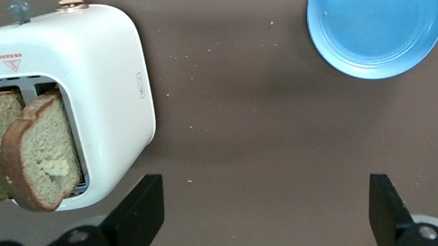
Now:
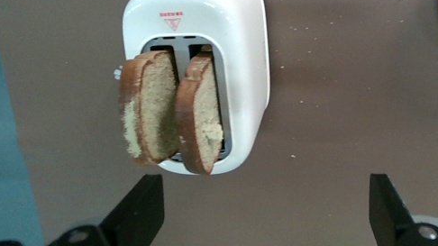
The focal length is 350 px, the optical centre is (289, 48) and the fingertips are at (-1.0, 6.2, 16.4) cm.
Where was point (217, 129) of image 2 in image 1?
[61, 165]
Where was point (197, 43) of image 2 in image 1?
[43, 82]
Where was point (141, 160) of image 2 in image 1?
out of view
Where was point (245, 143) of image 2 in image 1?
[105, 176]
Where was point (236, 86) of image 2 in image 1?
[85, 120]
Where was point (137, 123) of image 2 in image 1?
out of view
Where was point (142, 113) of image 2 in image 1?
out of view
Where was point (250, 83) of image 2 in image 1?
[104, 116]
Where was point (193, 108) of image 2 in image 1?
[20, 148]
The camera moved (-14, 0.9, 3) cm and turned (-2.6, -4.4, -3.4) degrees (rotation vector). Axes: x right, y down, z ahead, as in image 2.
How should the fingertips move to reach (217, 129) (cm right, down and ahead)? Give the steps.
In image 1: (61, 165)
Lens distortion: small
Without the rotation = (61, 165) rotated by (2.6, 4.4, 3.4) degrees = (95, 131)
Parallax in x = 95 - 217 = -122 px
Pixels from centre = 95 - 289 = -194 px
Depth = (focal length × move right - pixels from centre × move ahead) / parallax = (350 × (-14) - (-194) × 3) / (-122) = (-4900 - (-582)) / (-122) = -4318 / (-122) = 35.4 cm
Right of the camera = (x - centre x) × depth / focal length = (217 - 289) × 35.4 / 350 = -7.3 cm
Down from the camera = (y - centre y) × depth / focal length = (129 - 48) × 35.4 / 350 = 8.2 cm
Offset = (right, down, depth) - fingertips = (-7.3, 8.2, 35.4) - (-1.0, 6.2, 16.4) = (-6.3, 2.0, 19.0) cm
Between the fingers? no
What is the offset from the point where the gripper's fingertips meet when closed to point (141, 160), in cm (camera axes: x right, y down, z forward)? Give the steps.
In image 1: out of view, so can't triangulate
Depth ≈ 30.5 cm
Right of the camera ≈ -13.0 cm
Down from the camera ≈ 9.9 cm
Offset = (right, down, depth) - fingertips = (-13.0, 9.9, 30.5) - (-1.0, 6.2, 16.4) = (-12.0, 3.7, 14.1) cm
Between the fingers? no
